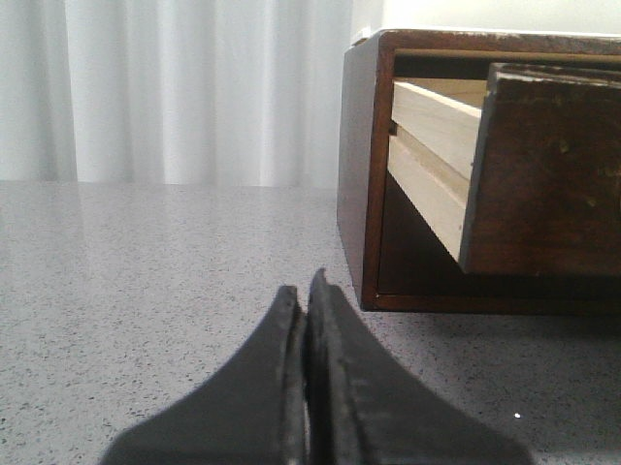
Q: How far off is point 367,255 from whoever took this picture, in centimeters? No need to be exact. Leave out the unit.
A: 36
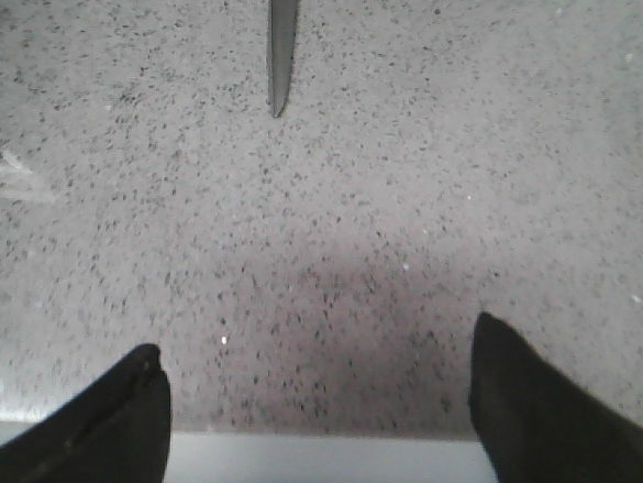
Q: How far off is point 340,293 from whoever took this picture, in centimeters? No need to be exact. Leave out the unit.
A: 25
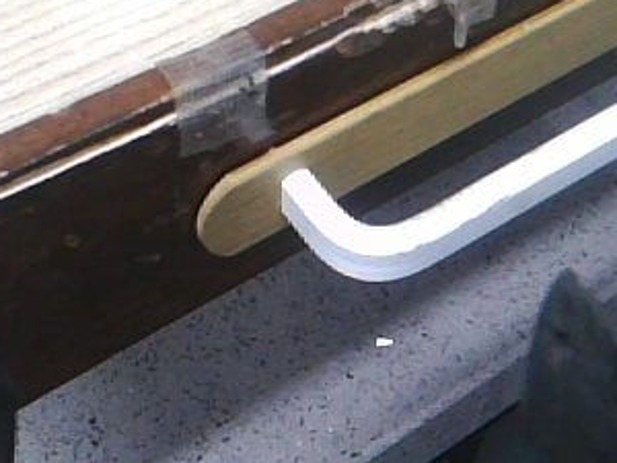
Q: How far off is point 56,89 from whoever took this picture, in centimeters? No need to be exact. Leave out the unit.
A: 28
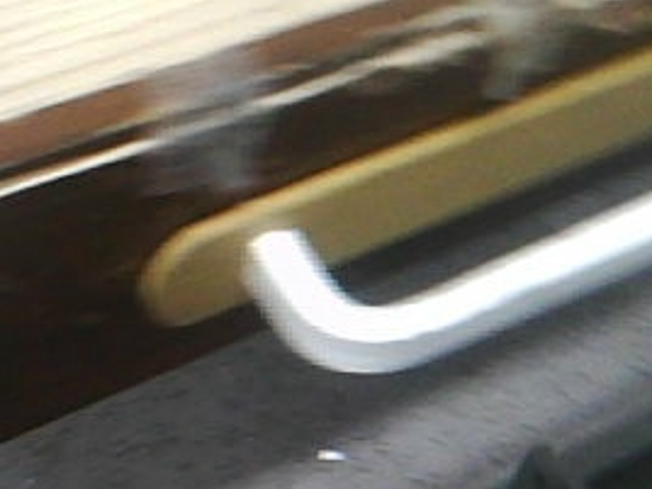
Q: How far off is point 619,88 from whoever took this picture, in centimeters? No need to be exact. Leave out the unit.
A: 24
